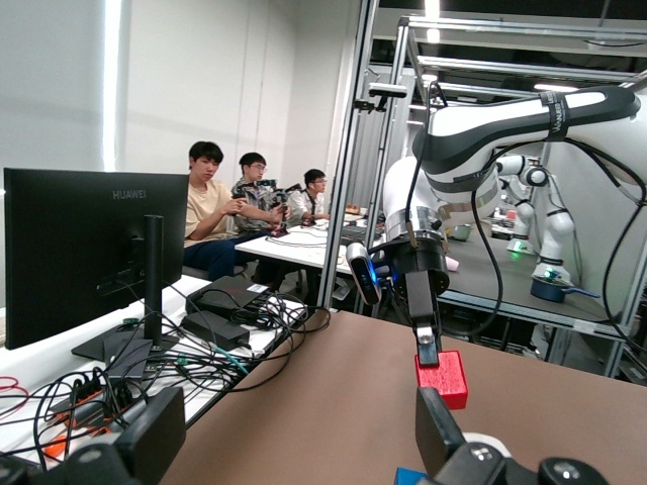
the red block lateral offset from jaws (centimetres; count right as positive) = +15.0
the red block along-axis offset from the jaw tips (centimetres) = 35.4
